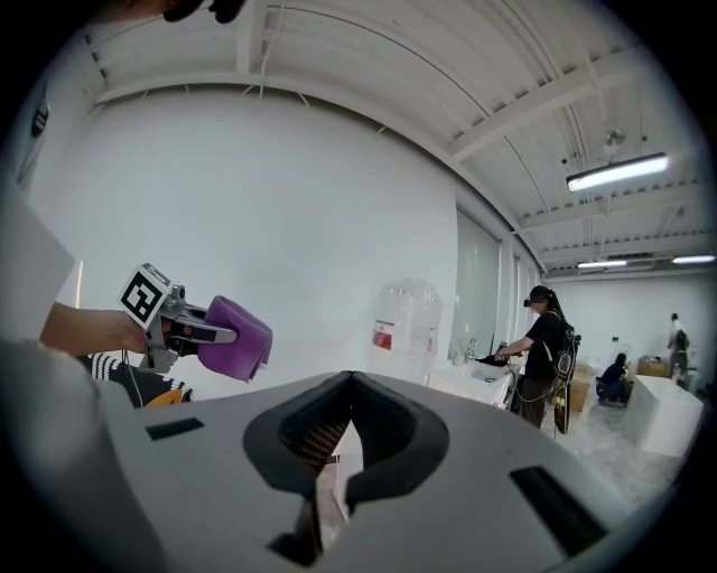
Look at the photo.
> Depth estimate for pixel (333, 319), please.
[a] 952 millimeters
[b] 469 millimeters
[a]
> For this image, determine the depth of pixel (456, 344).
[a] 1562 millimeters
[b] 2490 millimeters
[a]
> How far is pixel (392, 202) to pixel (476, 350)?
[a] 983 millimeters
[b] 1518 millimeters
[b]
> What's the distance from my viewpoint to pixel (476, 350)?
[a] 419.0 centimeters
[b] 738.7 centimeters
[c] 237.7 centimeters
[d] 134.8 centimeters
[d]
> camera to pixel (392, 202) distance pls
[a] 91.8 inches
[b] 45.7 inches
[b]
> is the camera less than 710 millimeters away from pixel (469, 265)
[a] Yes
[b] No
[b]
